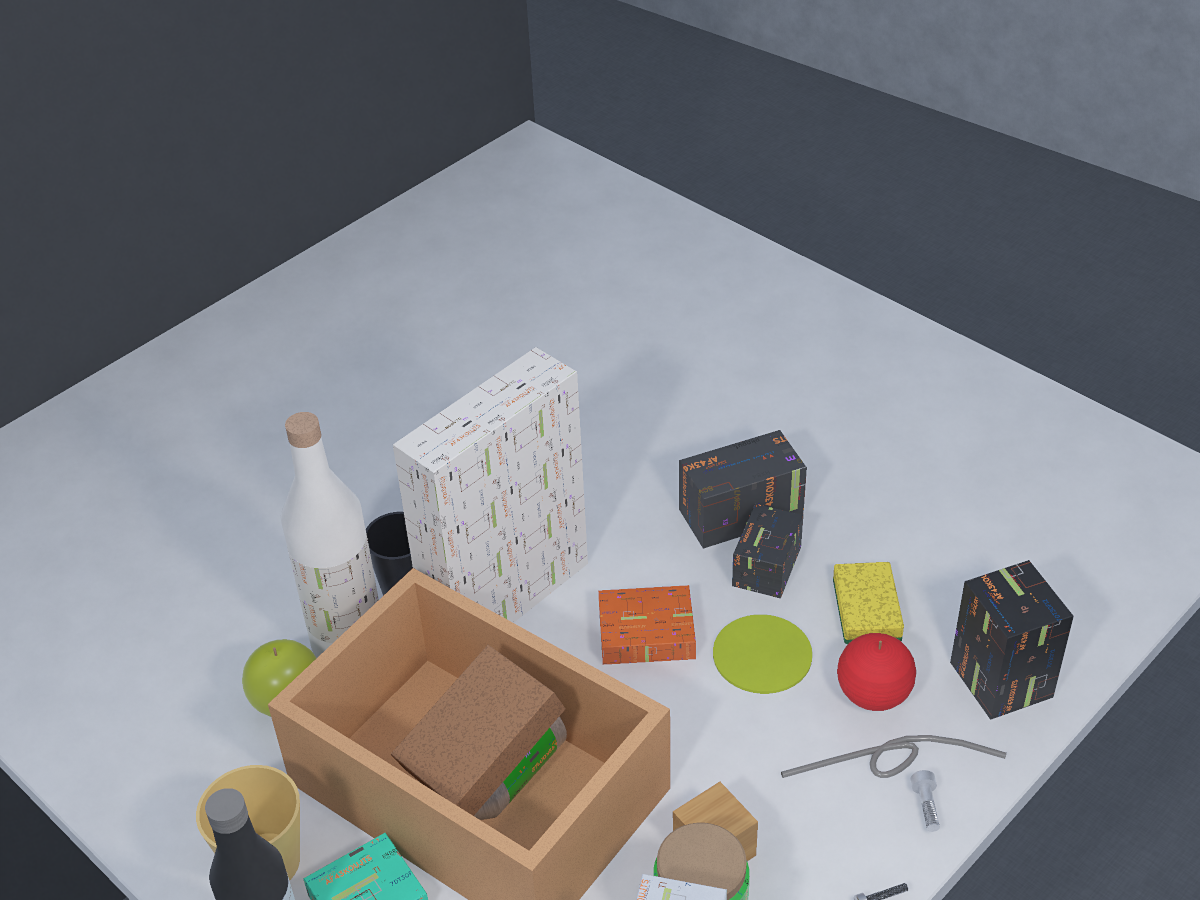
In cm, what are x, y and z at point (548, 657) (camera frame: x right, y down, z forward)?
(-4.7, 19.0, 150.5)

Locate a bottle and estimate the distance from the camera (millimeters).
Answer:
(325, 539), 1528 millimeters

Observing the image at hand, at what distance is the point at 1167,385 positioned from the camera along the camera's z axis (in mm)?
3309

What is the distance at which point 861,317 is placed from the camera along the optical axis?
203.5cm

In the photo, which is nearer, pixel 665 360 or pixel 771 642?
pixel 771 642

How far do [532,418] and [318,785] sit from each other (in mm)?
392

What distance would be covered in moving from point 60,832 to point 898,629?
1.33m

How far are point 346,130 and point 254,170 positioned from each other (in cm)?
14.8

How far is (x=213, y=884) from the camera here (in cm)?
131.4

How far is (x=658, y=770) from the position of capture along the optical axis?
149.3cm

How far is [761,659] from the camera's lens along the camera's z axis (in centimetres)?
164.2

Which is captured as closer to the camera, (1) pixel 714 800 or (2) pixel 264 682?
(1) pixel 714 800

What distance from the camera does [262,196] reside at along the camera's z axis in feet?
6.81

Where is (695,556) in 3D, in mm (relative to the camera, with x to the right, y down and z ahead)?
(102, 113, 1752)

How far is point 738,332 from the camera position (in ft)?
6.63

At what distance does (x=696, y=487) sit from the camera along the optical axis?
1720mm

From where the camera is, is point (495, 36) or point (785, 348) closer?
point (785, 348)

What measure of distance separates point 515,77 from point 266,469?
758 mm
